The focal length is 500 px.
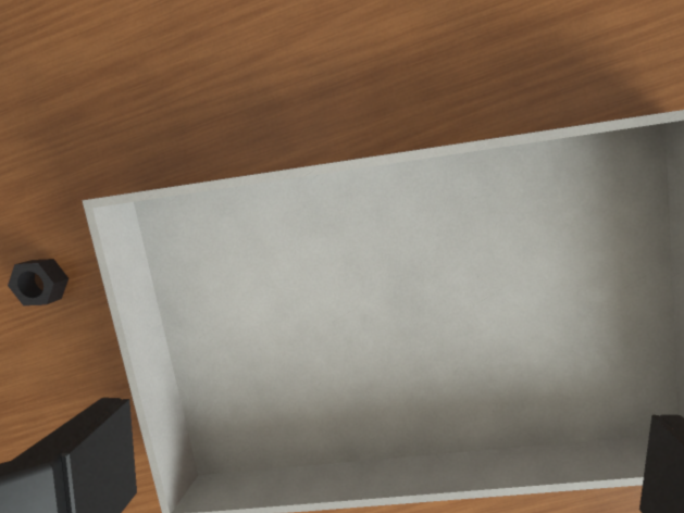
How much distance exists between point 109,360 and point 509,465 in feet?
0.521

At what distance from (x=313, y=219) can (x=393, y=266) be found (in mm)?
33

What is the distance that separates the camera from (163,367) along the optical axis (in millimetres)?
195

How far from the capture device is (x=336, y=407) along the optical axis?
7.61 inches

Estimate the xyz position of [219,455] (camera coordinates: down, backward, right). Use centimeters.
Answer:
(8.0, -20.5, -4.9)

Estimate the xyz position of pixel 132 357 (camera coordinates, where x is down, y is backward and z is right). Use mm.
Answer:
(34, -177, -71)

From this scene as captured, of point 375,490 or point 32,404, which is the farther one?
point 32,404

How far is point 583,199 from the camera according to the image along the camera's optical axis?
0.539 ft

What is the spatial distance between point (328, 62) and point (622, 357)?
0.480 ft

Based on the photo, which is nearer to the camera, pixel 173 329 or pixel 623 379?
pixel 623 379

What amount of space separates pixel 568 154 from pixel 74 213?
0.180 meters

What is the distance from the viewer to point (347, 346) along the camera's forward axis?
18.8cm

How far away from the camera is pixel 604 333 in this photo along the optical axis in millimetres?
172

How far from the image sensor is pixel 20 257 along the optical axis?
0.205 metres

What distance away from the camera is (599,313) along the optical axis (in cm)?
17.1

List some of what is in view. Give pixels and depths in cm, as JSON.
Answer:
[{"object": "nut", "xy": [29, 286], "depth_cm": 20.3}, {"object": "tray", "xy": [421, 318], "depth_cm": 18.1}]

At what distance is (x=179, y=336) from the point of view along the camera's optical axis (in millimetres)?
198
